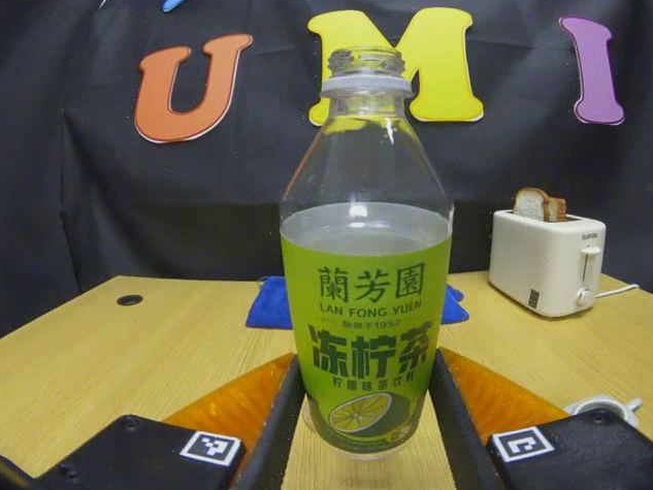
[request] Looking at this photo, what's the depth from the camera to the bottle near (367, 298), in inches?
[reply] 3.6
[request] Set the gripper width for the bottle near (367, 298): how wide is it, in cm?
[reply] 5.2
